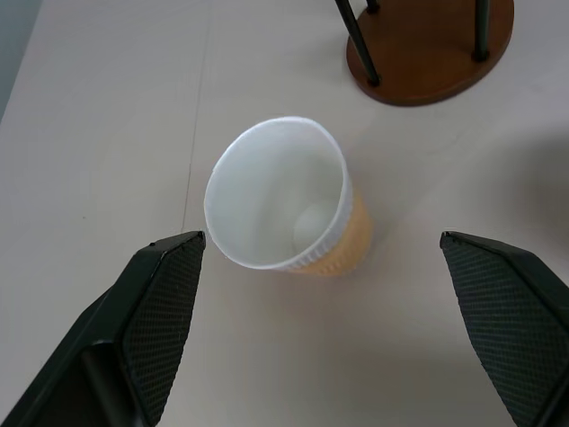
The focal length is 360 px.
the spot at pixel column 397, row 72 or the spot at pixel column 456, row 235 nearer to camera spot at pixel column 456, row 235
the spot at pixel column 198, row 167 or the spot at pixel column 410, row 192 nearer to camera spot at pixel column 410, row 192
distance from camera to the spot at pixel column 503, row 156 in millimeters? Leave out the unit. 199
